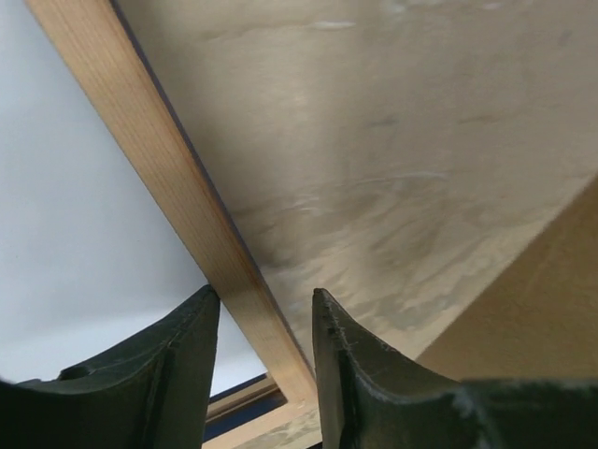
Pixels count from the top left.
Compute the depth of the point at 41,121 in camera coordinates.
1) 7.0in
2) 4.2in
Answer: 2)
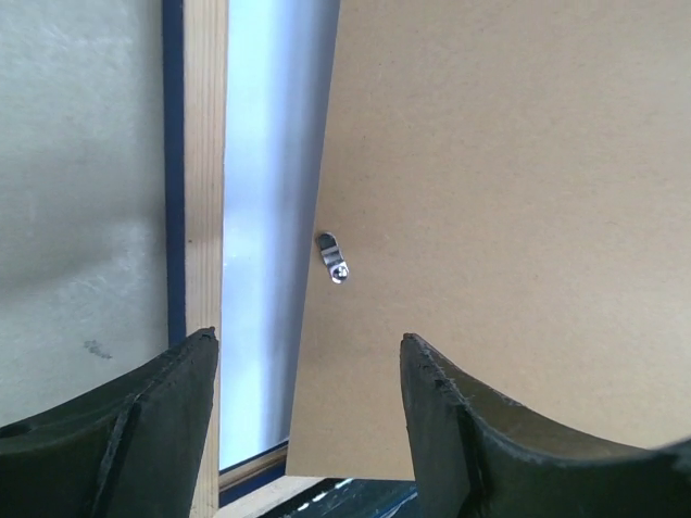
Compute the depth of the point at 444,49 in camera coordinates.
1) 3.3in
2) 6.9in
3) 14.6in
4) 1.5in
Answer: 2)
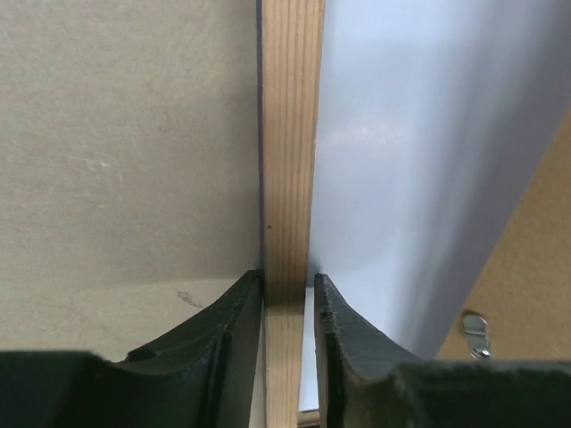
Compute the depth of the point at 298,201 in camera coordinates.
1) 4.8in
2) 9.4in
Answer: 1)
